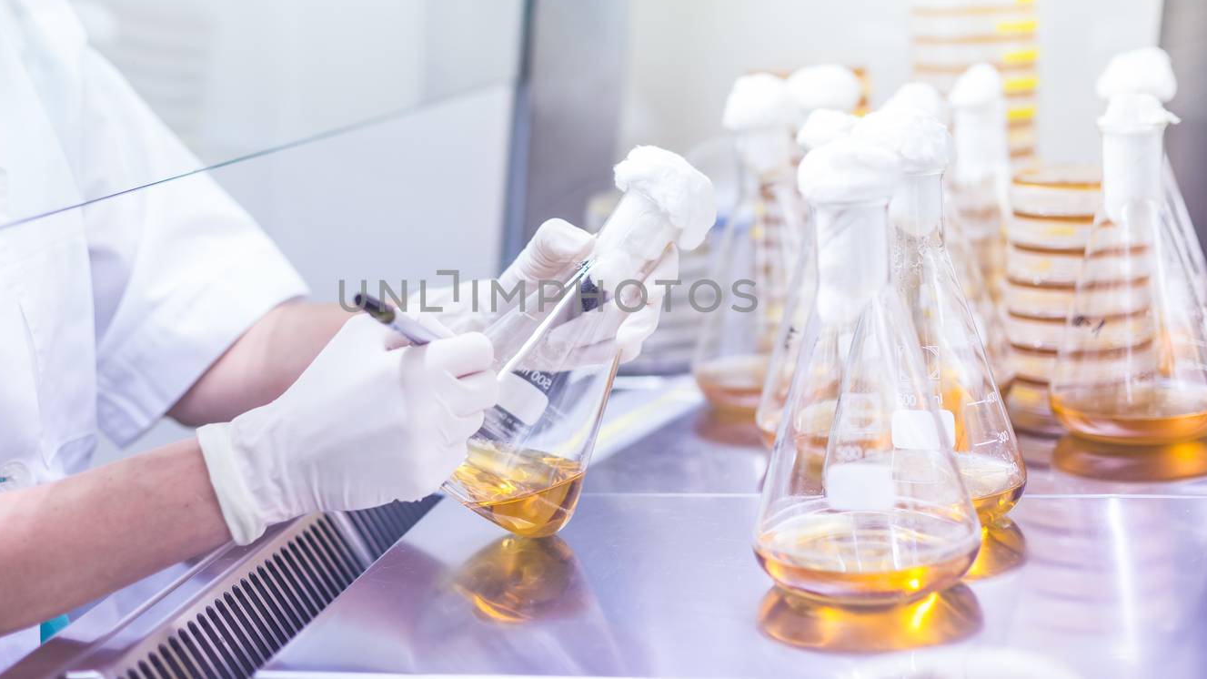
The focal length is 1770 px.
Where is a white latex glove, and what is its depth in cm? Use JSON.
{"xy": [352, 428], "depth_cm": 75.5}
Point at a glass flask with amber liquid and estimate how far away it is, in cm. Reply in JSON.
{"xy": [876, 423], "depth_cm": 71.7}
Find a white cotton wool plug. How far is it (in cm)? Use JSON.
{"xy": [849, 222], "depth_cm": 67.5}
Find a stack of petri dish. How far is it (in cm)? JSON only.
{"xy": [1044, 278], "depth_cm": 93.7}
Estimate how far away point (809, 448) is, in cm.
73.0
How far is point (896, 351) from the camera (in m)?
0.731
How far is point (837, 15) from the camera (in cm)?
122.6
